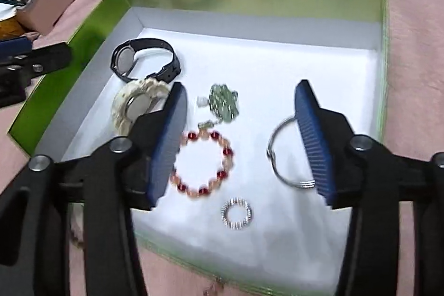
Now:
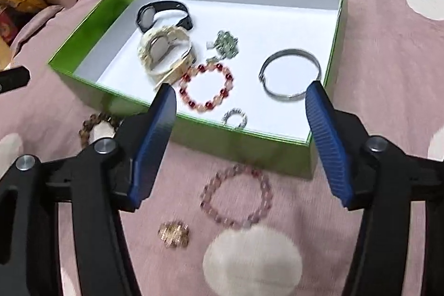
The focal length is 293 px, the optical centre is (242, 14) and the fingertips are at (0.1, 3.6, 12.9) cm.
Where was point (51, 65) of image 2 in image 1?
[11, 135]
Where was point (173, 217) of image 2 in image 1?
out of view
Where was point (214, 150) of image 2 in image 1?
[211, 266]
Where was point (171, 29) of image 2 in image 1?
[151, 83]
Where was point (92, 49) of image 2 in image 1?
[60, 104]
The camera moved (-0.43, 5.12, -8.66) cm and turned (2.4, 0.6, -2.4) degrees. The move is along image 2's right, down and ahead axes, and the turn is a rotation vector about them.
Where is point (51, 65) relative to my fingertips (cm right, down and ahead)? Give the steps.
Match in image 1: (11, 135)
Lens distortion: too large to triangulate
Estimated depth ≈ 26.1 cm
Right of the camera ≈ -20.5 cm
Down from the camera ≈ 5.5 cm
From the fingertips = (right, down, depth) - fingertips = (-20.5, 5.5, 26.1) - (0.1, 3.6, 12.9) = (-20.6, 1.9, 13.2) cm
Between the fingers? no
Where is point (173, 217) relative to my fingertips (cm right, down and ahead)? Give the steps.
Match in image 1: out of view, so can't triangulate
Estimated depth ≈ 19.2 cm
Right of the camera ≈ -5.6 cm
Down from the camera ≈ 16.7 cm
From the fingertips = (right, down, depth) - fingertips = (-5.6, 16.7, 19.2) - (0.1, 3.6, 12.9) = (-5.7, 13.1, 6.3) cm
Between the fingers? no
